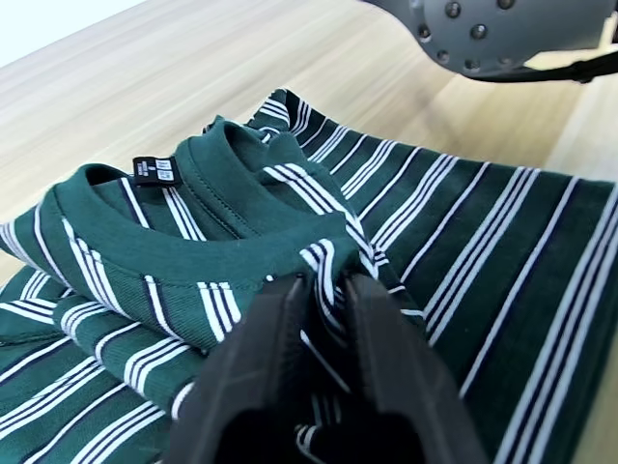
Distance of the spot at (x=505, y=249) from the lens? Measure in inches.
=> 4.9 in
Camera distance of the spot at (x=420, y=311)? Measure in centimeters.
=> 11.5 cm
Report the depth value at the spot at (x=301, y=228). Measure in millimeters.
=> 106 mm
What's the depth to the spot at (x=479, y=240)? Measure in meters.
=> 0.129 m
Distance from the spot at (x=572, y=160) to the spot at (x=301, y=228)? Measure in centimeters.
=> 15.9 cm
